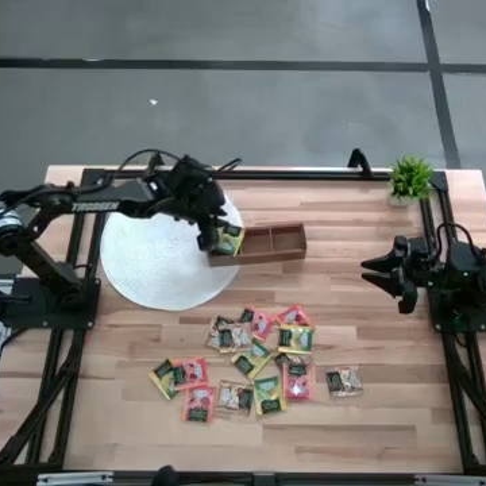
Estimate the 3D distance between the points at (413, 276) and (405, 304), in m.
0.07
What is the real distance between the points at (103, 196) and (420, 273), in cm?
62.5
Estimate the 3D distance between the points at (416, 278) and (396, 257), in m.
0.07
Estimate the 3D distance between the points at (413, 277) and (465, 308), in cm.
14.9
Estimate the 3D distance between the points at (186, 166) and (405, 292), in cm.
48.8
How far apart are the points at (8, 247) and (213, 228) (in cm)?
40.0
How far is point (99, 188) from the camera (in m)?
0.78
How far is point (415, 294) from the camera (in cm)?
81.4
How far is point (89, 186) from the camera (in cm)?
76.5
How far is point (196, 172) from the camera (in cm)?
86.3
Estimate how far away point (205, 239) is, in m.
0.94
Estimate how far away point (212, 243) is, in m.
0.94
